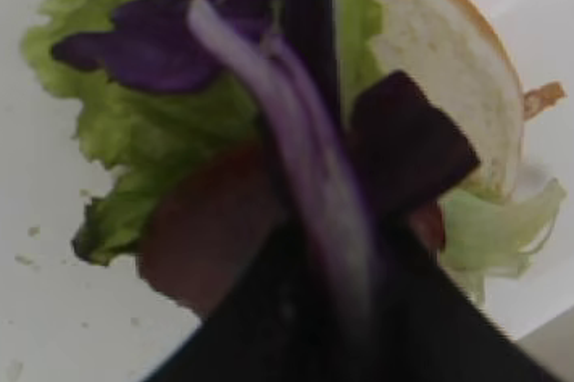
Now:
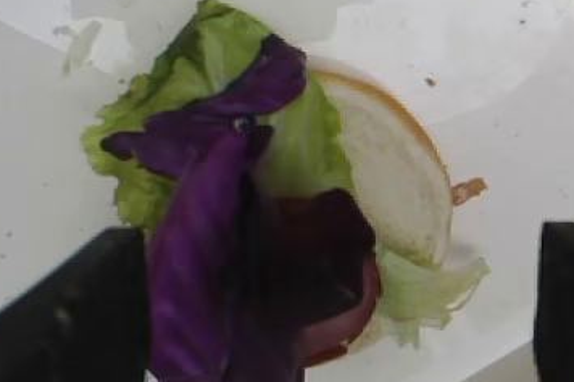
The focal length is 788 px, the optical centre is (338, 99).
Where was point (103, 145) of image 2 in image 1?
[55, 54]
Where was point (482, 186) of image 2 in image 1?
[559, 92]
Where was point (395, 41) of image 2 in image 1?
out of view
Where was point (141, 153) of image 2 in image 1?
[110, 62]
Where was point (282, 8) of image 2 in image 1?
out of view
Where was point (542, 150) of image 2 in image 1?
out of view
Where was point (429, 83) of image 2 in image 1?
out of view
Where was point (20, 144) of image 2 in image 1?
out of view
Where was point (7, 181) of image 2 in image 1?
out of view
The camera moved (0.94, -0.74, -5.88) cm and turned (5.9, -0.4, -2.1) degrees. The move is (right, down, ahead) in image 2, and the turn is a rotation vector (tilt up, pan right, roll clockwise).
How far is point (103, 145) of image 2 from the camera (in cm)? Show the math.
In image 1: (55, 54)
Lens distortion: small
Without the rotation = (55, 54) rotated by (-5.9, 0.4, 2.1) degrees = (62, 125)
Parallax in x = 62 − 103 = -41 px
Pixels from centre = 62 − 338 = -276 px
Depth = (focal length × move right − pixels from centre × move ahead) / parallax = (788 × 0.94 − (-276) × (-5.88)) / (-41) = (740.72 − 1622.88) / (-41) = -882.16 / (-41) = 21.5 cm
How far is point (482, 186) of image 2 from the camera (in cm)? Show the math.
In image 1: (559, 92)
Lens distortion: small
Without the rotation = (559, 92) rotated by (-5.9, 0.4, 2.1) degrees = (565, 182)
Parallax in x = 565 − 482 = 83 px
Pixels from centre = 565 − 338 = 227 px
Depth = (focal length × move right − pixels from centre × move ahead) / parallax = (788 × 0.94 − 227 × (-5.88)) / 83 = (740.72 − (-1334.76)) / 83 = 2075.48 / 83 = 25.0 cm
